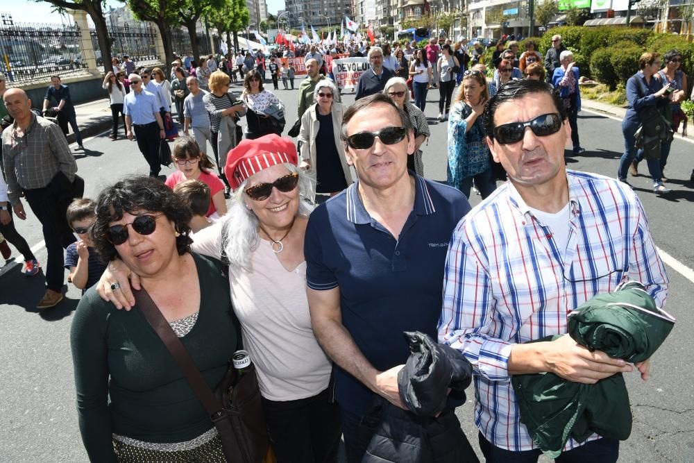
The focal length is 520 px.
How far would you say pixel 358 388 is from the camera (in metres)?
2.15

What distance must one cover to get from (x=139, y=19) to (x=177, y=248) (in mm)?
36065

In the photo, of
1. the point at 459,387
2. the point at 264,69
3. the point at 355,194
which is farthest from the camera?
the point at 264,69

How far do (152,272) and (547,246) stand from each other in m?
1.48

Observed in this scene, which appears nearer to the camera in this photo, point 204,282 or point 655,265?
point 655,265

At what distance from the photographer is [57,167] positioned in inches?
210

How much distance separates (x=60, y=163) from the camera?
5.30 metres

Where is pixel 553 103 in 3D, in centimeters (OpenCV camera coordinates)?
(71, -44, 179)

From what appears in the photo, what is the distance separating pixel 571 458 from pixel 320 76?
8.70m

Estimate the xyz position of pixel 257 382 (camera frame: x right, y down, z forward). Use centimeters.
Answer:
(-39, 66, 228)

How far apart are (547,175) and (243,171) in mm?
1293

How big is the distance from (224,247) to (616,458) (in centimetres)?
175

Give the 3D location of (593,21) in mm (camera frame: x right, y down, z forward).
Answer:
(27927, -23791, 59094)

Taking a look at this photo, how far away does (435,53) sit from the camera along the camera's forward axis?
19375 mm

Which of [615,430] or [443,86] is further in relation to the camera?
[443,86]

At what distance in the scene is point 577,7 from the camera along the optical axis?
6141cm

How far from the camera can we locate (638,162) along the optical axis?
7785 mm

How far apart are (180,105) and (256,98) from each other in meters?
8.61

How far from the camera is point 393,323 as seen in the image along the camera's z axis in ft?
6.37

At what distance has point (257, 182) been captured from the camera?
2.30 m

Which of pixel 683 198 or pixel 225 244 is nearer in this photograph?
pixel 225 244

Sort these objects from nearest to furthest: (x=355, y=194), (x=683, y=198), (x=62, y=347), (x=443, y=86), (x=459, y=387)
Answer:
1. (x=459, y=387)
2. (x=355, y=194)
3. (x=62, y=347)
4. (x=683, y=198)
5. (x=443, y=86)

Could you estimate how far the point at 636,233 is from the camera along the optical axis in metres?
1.76
